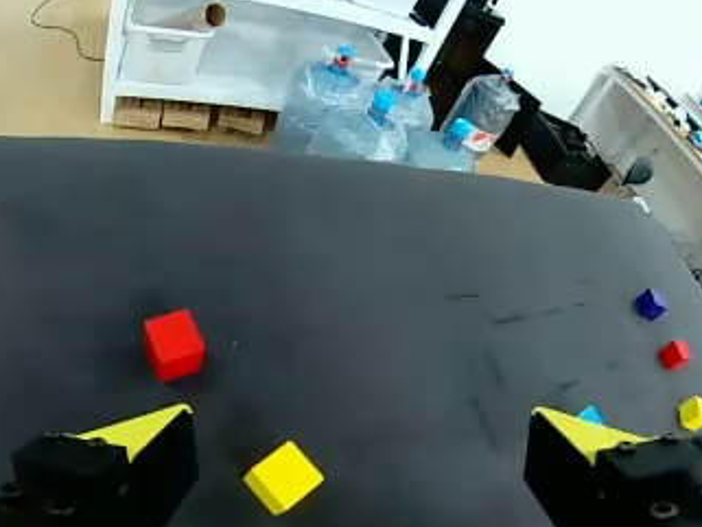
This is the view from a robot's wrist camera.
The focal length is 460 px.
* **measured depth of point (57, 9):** 179.3 centimetres.
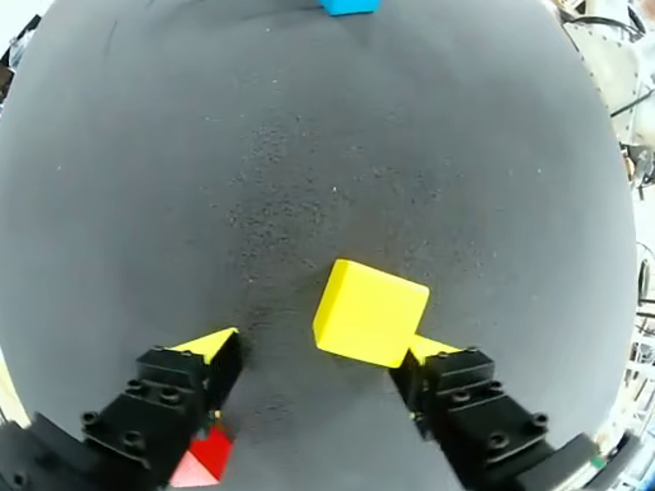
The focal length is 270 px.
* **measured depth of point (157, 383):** 6.2 centimetres.
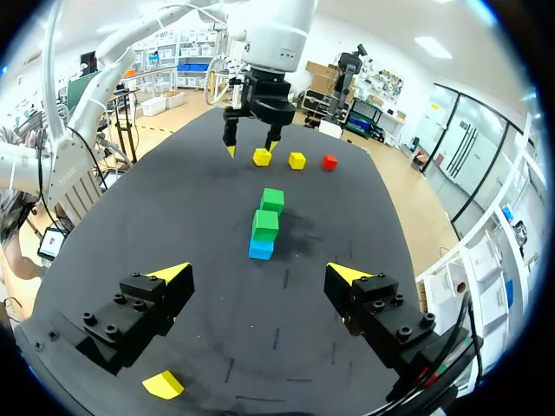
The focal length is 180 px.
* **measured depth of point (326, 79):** 276.2 centimetres.
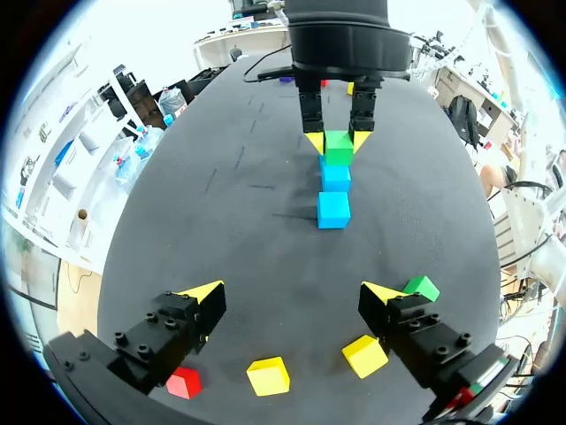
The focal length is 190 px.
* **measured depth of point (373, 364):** 11.5 centimetres.
